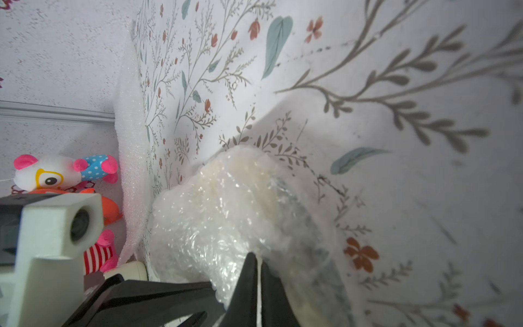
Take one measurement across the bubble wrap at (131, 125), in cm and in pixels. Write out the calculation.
Real span ≈ 47.8 cm
Edges: (129, 33), (135, 249)
Apparent span = √((135 - 129)² + (249 - 33)²) = 216 px
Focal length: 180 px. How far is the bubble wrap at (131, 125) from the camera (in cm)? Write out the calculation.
Distance from the camera = focal length · real span / apparent span = 180 · 47.8 / 216 = 39.8 cm
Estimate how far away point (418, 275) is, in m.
0.067
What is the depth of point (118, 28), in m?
0.438
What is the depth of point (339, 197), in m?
0.088
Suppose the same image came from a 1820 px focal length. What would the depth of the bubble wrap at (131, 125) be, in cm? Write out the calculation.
Distance from the camera = focal length · real span / apparent span = 1820 · 47.8 / 216 = 402.8 cm
